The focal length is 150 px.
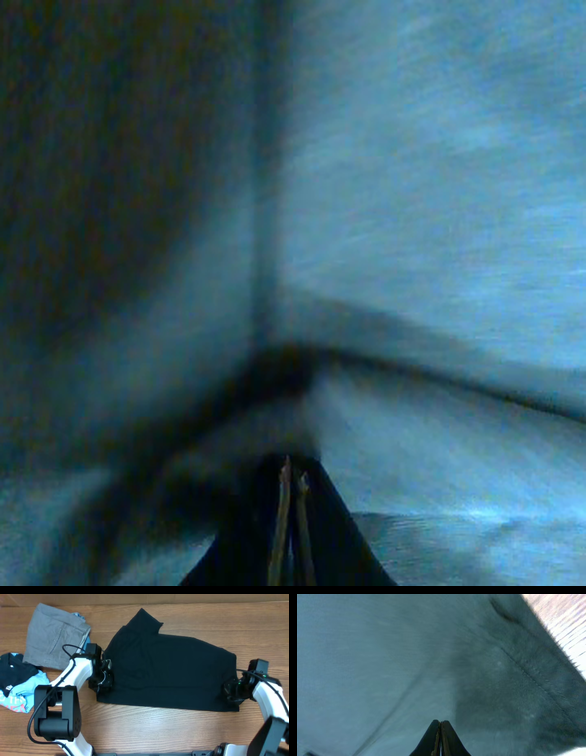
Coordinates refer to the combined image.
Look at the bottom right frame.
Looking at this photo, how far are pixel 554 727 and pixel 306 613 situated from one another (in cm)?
23.0

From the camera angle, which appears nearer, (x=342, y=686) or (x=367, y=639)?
(x=367, y=639)

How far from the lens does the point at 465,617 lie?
94 mm

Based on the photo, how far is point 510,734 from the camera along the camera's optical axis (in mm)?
119

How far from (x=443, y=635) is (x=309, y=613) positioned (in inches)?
5.19

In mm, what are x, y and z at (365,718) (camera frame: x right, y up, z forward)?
(-90, -54, 176)

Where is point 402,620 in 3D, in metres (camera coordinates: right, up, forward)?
(-0.028, 0.040, 0.108)

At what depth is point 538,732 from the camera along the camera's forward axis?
0.11 m

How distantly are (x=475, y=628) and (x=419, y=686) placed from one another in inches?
2.65

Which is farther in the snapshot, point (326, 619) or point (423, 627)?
point (326, 619)

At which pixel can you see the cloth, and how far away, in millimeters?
(387, 661), 129 millimeters

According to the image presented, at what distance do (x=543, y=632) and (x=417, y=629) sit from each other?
81 millimetres

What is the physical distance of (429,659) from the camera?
11.5 cm

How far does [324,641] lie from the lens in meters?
0.14

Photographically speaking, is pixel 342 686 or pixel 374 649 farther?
pixel 342 686

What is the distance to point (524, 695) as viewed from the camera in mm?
103

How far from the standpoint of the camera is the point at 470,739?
135 millimetres

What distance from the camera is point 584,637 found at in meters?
0.08
